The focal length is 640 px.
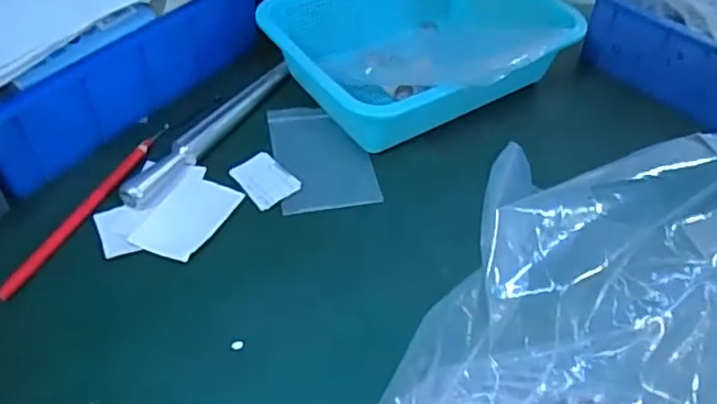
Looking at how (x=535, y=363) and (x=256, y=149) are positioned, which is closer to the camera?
(x=535, y=363)

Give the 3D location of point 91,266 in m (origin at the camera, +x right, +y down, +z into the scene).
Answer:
(-0.185, 0.045, 0.464)

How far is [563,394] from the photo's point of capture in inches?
13.70

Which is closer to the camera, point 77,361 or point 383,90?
point 77,361

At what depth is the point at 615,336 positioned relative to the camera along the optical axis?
356 mm

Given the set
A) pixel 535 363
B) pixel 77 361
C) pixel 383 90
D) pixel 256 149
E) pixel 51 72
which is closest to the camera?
pixel 535 363

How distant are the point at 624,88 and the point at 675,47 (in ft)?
0.231

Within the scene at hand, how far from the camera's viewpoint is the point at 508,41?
607 millimetres

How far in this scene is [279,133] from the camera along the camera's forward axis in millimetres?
563

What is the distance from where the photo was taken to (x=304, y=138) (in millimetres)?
562

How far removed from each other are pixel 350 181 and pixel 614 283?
0.771 feet

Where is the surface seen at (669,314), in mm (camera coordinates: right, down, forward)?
(181, 65, 365)

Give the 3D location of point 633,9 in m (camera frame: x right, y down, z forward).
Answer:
(0.263, -0.183, 0.587)

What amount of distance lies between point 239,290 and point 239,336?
0.036 meters

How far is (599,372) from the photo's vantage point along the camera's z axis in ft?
1.159

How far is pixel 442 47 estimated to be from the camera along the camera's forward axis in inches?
24.96

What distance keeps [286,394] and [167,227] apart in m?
0.156

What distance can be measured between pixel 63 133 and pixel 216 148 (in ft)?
0.375

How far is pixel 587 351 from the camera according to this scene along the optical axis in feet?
1.154

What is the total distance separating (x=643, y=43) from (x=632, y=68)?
0.032 meters

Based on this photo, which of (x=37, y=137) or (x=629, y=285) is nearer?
(x=629, y=285)

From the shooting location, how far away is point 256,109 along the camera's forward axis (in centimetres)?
58.0

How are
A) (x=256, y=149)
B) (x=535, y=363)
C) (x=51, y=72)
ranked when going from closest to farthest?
(x=535, y=363) < (x=51, y=72) < (x=256, y=149)
